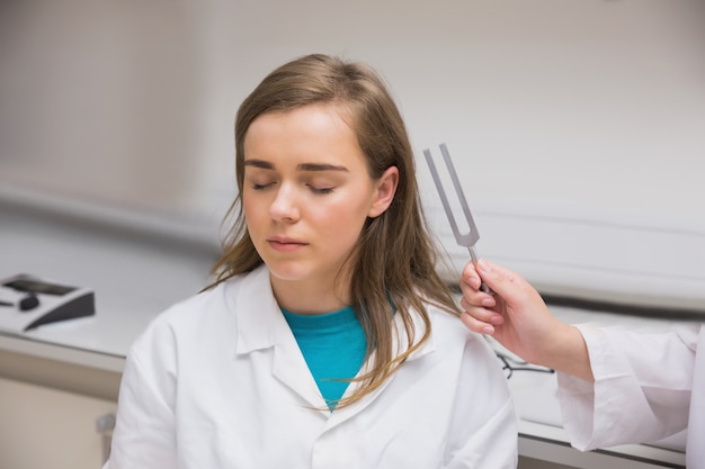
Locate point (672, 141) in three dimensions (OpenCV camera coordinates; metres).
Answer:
(0.60, -0.17, 1.47)

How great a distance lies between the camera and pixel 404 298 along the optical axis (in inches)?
45.6

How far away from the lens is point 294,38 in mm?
1789

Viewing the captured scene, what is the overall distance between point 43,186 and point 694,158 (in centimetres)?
159

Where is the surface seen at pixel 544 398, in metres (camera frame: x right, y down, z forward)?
(0.35, 0.30, 1.42)

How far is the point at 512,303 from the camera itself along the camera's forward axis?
1.08 meters

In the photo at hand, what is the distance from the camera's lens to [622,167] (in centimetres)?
152

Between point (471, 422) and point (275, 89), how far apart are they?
1.73ft

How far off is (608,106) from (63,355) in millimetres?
1198

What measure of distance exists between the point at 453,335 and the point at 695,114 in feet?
2.24

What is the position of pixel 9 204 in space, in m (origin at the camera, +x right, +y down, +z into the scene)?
(-0.92, -0.08, 2.12)

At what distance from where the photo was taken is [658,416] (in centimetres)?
121

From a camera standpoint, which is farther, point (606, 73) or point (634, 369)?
point (606, 73)

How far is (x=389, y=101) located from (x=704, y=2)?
70 cm

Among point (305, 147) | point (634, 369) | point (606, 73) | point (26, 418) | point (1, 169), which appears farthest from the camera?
point (1, 169)

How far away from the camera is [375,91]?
1071 millimetres

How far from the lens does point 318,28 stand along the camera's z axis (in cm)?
175

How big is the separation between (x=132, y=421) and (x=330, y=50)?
97 centimetres

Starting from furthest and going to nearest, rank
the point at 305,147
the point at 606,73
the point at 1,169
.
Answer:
the point at 1,169 → the point at 606,73 → the point at 305,147

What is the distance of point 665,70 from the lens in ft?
4.76

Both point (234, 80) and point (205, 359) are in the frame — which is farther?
point (234, 80)

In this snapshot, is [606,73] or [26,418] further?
[26,418]

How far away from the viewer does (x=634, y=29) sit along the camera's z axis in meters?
1.46
